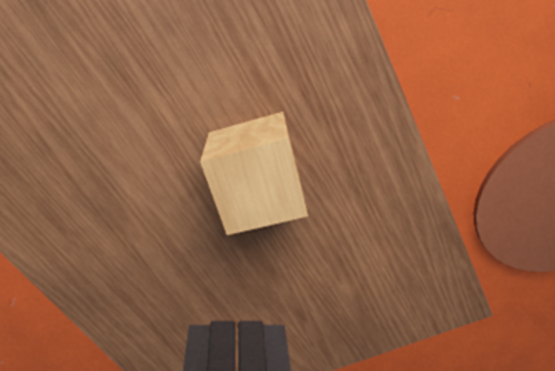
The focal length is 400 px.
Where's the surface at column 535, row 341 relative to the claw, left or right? It's right for the surface at column 535, row 341.
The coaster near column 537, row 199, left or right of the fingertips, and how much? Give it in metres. About 0.170 metres right.
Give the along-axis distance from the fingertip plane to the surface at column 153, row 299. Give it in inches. Roughly 5.2 inches ahead of the tips.
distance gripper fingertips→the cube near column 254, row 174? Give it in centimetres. I'd put it at 9.1 centimetres.
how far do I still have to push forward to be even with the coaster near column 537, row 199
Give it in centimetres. 12.1 centimetres.
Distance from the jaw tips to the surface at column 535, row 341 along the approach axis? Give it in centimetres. 12.1 centimetres from the fingertips.
